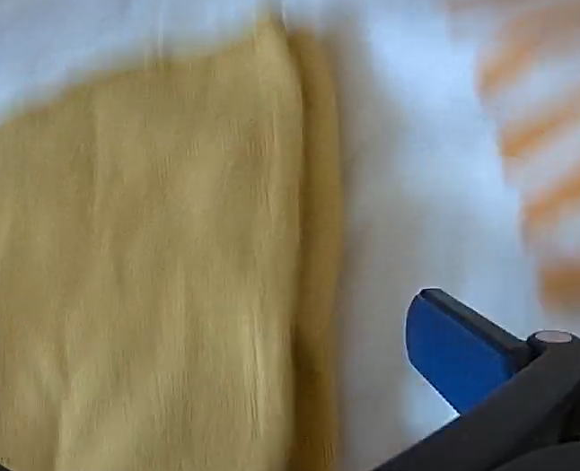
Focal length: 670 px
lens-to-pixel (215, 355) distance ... 17.6 cm
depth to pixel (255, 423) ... 15.9 cm
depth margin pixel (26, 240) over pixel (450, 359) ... 11.1 cm
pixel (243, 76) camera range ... 24.4 cm
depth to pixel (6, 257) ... 22.3 cm
